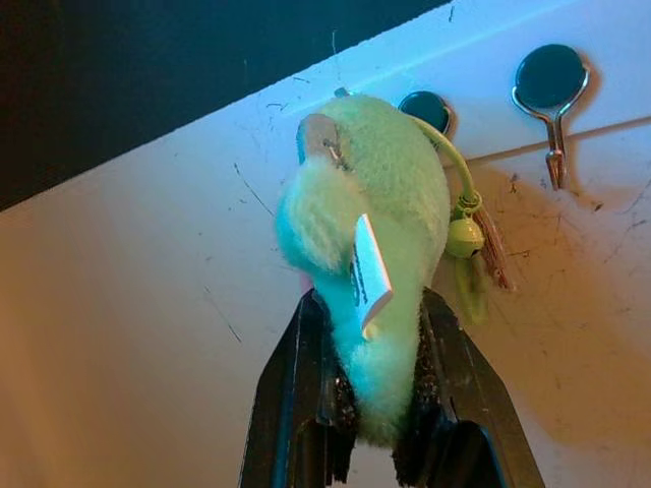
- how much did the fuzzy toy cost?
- i can't tell what it cost just from the photo.
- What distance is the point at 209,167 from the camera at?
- 214 mm
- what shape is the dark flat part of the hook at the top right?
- round, like a disc
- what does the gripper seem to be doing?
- grasping a plush toy
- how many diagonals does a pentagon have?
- a pentagon has five diagonals.
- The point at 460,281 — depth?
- 155 mm
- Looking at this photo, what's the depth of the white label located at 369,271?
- 71 mm
